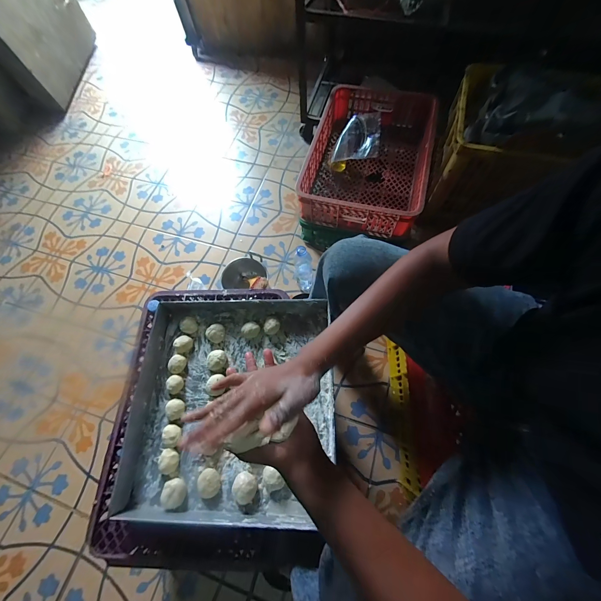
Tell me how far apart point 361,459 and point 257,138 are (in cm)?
156.4

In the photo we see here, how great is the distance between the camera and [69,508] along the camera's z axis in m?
0.784

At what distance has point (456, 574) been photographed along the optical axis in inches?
12.05

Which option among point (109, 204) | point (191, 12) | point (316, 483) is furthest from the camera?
point (191, 12)

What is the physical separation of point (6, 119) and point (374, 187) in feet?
6.883

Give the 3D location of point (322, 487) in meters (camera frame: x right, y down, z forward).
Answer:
(0.026, 0.219, 0.302)

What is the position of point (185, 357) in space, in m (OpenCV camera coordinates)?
(-0.294, 0.145, 0.658)

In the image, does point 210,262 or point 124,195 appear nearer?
point 210,262

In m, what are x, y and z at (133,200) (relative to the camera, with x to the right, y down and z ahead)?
(-0.833, -0.499, 1.290)

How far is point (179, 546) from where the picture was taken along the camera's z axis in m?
0.550

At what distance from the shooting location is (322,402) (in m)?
0.602

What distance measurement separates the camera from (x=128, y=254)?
1155mm

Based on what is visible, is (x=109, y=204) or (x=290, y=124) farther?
(x=290, y=124)

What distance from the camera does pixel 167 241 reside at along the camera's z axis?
1163mm

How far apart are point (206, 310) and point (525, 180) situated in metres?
1.021

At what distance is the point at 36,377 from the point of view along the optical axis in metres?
1.003

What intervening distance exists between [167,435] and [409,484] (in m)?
0.644

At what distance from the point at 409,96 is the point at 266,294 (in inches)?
42.05

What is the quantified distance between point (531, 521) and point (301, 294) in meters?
0.799

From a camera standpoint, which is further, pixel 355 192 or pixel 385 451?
pixel 355 192

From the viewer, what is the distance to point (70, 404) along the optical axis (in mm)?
954

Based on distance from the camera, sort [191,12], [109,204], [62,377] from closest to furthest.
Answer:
1. [62,377]
2. [109,204]
3. [191,12]

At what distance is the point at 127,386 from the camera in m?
0.675
